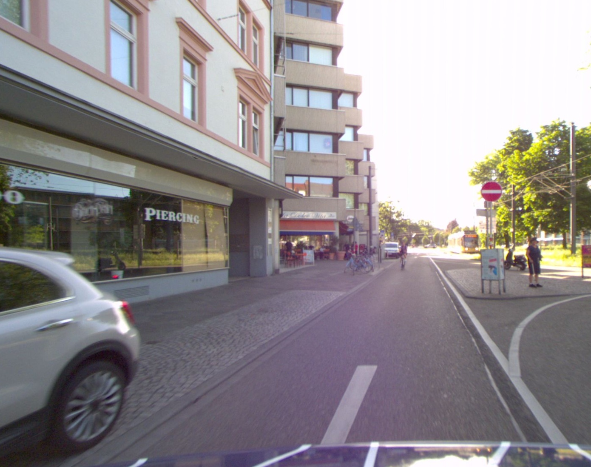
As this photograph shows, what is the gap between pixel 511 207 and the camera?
42.0 m

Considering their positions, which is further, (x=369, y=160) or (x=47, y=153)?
(x=369, y=160)

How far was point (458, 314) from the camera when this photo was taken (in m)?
8.31

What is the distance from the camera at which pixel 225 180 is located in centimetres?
1296

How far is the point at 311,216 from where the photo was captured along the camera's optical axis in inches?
1341

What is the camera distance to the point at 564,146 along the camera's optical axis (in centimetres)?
3217

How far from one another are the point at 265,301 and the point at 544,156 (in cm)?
3393

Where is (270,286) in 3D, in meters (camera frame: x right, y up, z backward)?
(-0.78, -2.03, -15.14)

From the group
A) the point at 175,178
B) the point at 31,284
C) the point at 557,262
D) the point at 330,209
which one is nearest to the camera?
the point at 31,284

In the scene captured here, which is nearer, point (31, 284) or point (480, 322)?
point (31, 284)

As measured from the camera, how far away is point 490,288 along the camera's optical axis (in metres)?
12.0

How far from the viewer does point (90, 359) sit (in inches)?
131

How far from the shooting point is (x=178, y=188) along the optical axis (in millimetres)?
11804

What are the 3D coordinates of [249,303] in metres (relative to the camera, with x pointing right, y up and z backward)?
(-1.15, -1.97, -11.28)

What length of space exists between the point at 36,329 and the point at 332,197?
3264 cm

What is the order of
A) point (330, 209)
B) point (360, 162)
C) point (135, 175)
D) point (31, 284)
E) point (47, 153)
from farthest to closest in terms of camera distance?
point (360, 162)
point (330, 209)
point (135, 175)
point (47, 153)
point (31, 284)

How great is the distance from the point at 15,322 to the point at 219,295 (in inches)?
374

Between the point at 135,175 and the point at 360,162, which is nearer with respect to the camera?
the point at 135,175

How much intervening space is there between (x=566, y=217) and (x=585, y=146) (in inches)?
290

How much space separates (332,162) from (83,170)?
2722 cm

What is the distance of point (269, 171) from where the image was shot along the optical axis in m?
18.6

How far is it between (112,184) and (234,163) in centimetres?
610

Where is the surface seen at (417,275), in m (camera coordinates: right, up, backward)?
(6.33, -2.14, -18.87)
